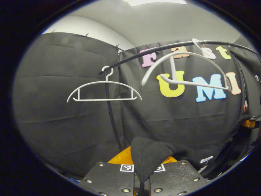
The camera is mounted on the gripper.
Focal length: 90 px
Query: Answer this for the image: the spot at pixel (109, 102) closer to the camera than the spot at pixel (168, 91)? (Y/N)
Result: Y.
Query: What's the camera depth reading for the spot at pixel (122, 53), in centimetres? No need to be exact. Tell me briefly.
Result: About 129 cm from the camera.
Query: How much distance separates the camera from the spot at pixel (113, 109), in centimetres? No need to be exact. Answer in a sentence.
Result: I'd say 101 cm.
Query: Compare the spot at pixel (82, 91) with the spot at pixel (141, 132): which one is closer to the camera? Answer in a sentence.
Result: Pretty sure it's the spot at pixel (82, 91).
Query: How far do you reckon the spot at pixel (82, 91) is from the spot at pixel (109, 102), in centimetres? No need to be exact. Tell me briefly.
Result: Somewhere around 50 cm.
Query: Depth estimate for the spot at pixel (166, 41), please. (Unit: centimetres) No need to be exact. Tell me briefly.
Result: 95 cm, roughly.
